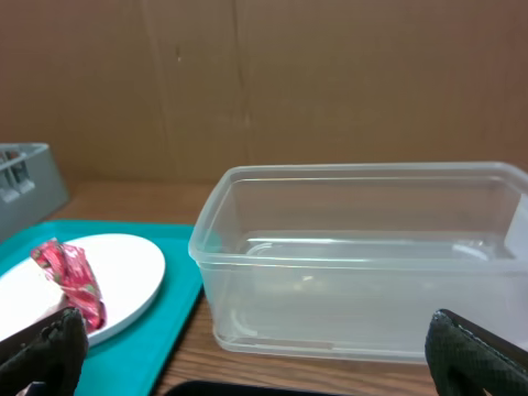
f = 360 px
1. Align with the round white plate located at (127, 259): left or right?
Left.
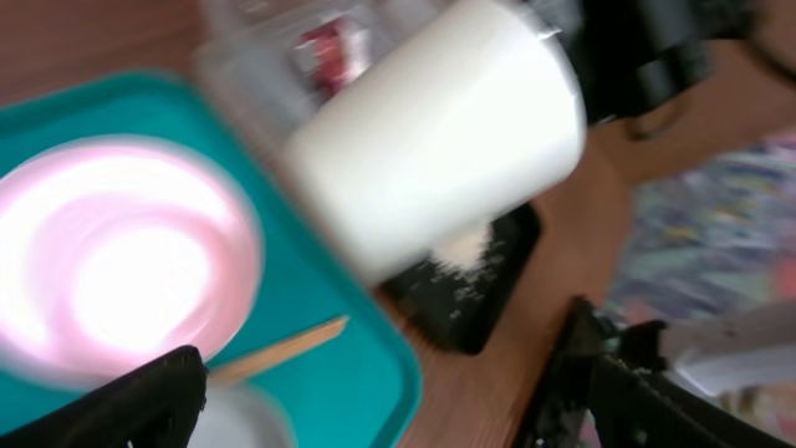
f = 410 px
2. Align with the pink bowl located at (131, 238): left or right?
Left.
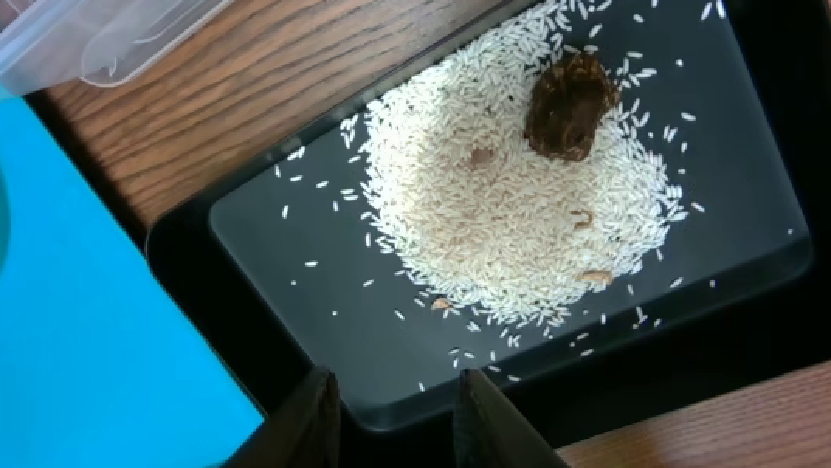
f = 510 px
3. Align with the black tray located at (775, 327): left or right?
Right.
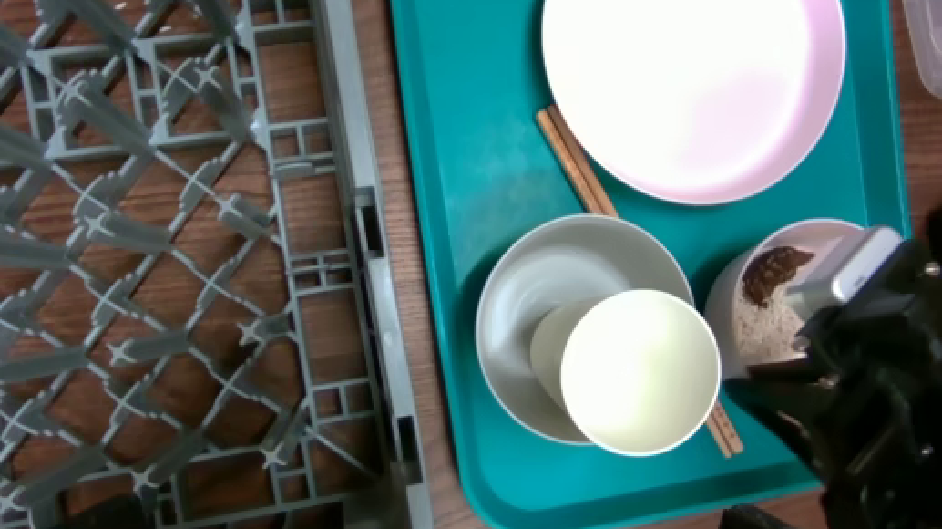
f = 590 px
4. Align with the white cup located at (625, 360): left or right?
Right.
